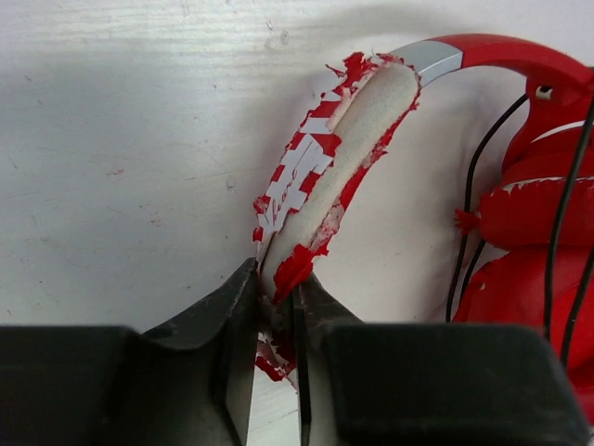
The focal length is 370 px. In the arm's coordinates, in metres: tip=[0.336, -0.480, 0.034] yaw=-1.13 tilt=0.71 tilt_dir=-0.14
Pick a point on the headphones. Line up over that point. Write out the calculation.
Headphones: at (343, 135)
Spot straight below the gripper: (270, 261)
Error right in the image ~ 0.006 m
Error up in the image ~ 0.055 m
Image right, in the arm's axes = (cos(yaw), sin(yaw)) = (cos(-1.13), sin(-1.13)) = (0.427, -0.904)
Image up, in the arm's axes = (-sin(yaw), cos(yaw)) = (0.904, 0.427)
Move = error right * image right + error up * image up = 0.006 * (0.427, -0.904) + 0.055 * (0.904, 0.427) = (0.052, 0.018) m
Goal = tip + move = (0.336, -0.480) + (0.052, 0.018) = (0.388, -0.462) m
Distance to move = sqrt(0.052**2 + 0.018**2) = 0.055 m
Lined up already (within 0.02 m)? 0.055 >= 0.02, so no
